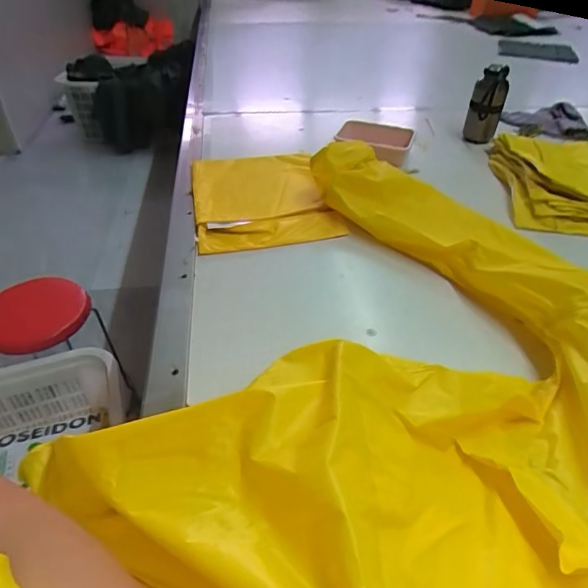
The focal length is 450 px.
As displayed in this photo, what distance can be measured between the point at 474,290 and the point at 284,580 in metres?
0.528

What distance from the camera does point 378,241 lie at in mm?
794

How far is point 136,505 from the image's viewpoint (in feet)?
1.067

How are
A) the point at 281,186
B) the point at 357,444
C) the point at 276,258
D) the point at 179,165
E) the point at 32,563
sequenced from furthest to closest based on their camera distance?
the point at 179,165, the point at 281,186, the point at 276,258, the point at 357,444, the point at 32,563

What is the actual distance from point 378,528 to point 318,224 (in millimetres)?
581

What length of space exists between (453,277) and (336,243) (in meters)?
0.203

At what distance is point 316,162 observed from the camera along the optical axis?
0.828 m

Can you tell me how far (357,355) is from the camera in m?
0.406

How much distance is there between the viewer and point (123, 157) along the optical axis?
2.384 m

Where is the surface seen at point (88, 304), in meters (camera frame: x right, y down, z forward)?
(-0.543, 0.028, 1.187)

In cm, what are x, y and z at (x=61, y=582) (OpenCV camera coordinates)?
(-12.8, 15.9, 24.7)

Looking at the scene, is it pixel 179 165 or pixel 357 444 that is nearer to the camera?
pixel 357 444

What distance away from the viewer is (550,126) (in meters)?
1.217

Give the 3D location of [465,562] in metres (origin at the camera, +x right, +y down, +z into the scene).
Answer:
(0.134, 0.210, 0.351)

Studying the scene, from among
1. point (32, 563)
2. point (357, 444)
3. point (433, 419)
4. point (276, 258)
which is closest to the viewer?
point (32, 563)

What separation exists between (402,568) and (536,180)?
79.9 centimetres

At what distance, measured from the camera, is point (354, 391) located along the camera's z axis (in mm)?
373

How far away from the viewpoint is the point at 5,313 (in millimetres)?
1122

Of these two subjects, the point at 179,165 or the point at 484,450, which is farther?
the point at 179,165

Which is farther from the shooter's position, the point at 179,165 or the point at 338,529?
the point at 179,165

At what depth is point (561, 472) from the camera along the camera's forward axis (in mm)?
443

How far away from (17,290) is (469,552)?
123.2 cm

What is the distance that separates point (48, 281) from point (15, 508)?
1114 mm
